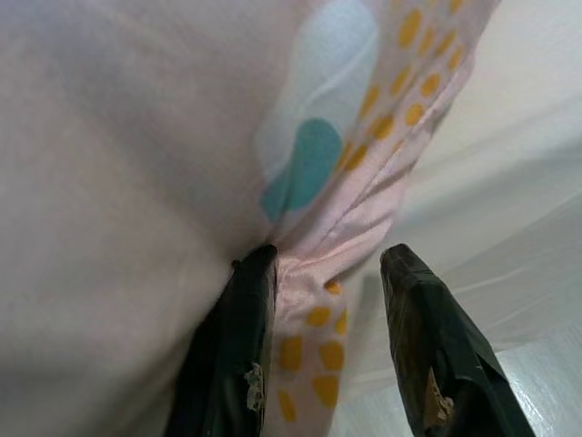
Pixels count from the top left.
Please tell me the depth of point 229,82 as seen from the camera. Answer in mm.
64
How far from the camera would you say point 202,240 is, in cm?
7.2
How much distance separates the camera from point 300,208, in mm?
113
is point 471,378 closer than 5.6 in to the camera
yep
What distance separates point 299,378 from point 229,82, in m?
0.091
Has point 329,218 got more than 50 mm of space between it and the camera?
yep
